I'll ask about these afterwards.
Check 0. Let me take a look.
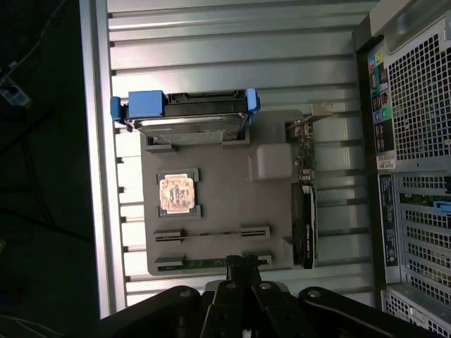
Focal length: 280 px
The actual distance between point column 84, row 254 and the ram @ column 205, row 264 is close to 1036 millimetres.
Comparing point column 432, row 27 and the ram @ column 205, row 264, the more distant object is the ram @ column 205, row 264.
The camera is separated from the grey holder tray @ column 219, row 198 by 363 millimetres.
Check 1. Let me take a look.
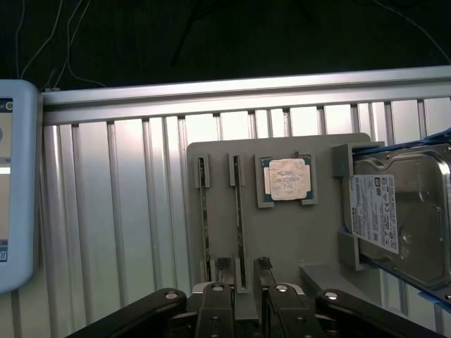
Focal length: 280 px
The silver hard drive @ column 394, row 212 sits 213 millimetres from the camera.
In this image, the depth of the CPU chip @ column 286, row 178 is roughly 294 millimetres.
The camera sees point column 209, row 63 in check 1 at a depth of 1143 millimetres.
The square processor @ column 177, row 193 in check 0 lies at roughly 350 millimetres from the camera.
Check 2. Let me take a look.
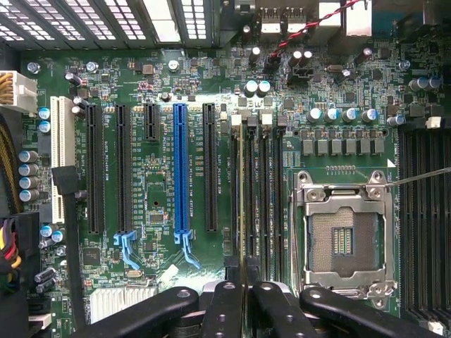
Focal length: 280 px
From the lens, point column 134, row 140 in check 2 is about 200 millimetres away.
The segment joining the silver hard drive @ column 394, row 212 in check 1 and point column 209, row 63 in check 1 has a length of 1065 millimetres.
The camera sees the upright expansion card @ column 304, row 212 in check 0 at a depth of 291 millimetres.
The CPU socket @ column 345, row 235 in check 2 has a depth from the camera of 201 millimetres.
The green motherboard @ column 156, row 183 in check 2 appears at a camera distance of 201 millimetres.
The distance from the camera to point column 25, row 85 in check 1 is 279 millimetres.
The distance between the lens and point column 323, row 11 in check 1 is 1172 millimetres.
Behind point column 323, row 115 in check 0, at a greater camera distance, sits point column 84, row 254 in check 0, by 937 millimetres.
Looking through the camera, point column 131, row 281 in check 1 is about 308 millimetres away.
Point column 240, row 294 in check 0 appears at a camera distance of 98 millimetres.
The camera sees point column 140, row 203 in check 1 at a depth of 311 millimetres.
